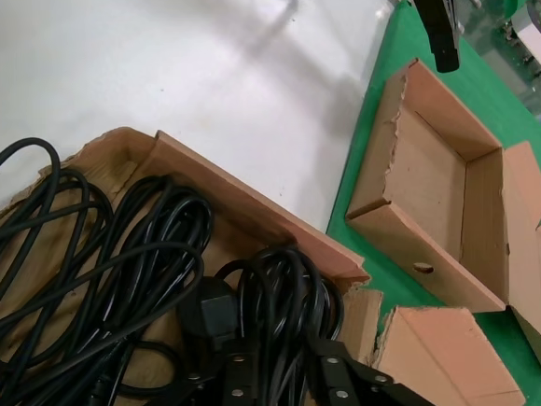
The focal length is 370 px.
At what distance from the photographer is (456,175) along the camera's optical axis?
0.505m

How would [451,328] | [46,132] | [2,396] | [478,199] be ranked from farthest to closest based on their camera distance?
[478,199] > [451,328] > [46,132] > [2,396]

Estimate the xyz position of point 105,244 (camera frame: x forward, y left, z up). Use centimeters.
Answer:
(22.8, 10.3, -2.6)

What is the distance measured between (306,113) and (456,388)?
30.9 centimetres

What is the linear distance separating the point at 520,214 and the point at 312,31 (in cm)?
36.4

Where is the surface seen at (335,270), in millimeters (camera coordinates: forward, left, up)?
(288, -51, -53)

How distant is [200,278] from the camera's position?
0.715 feet

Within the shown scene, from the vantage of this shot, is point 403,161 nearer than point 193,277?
No

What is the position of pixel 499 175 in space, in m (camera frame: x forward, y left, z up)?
(0.470, -0.298, 0.035)

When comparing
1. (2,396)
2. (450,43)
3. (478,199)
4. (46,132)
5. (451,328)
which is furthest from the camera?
(478,199)

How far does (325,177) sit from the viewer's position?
37.9 centimetres

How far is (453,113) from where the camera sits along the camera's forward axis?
1.590 feet

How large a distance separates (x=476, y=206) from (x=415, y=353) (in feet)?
0.831

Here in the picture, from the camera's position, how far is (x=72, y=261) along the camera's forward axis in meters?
0.218

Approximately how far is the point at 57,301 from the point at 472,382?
339 millimetres

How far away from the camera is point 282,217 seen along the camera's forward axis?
25.6 cm

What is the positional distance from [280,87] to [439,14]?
0.554ft

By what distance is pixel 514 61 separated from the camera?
155.70 inches

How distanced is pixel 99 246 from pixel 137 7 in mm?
230

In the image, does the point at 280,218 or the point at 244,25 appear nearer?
the point at 280,218

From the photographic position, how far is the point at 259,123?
1.182ft

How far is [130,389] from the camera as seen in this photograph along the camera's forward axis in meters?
0.208

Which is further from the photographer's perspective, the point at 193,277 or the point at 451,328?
the point at 451,328
